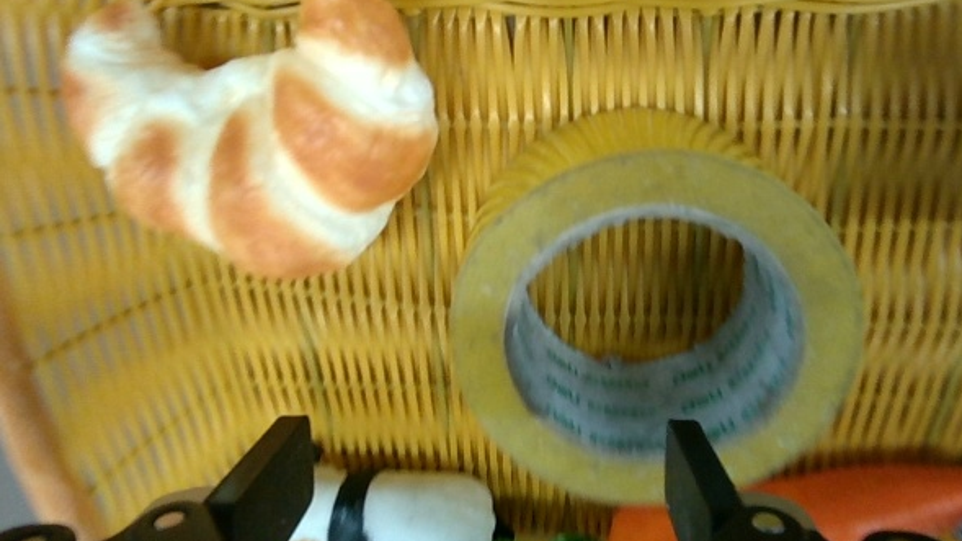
sideways and vertical correction to aim the gripper at the orange-and-white striped croissant toy @ (253, 139)?
Answer: left by 59 mm, up by 83 mm
What forward advance puts the fingertips level with the little black-and-white panda-looking toy @ (400, 522)?
Answer: about 58 mm
Lining up with the grey core @ (657, 301) — what's the left/right and up/down move for the gripper?
Answer: right by 56 mm, up by 28 mm
Does the hand have to go higher or lower in its camera image to point at the little black-and-white panda-looking toy @ (400, 522)?
Answer: down
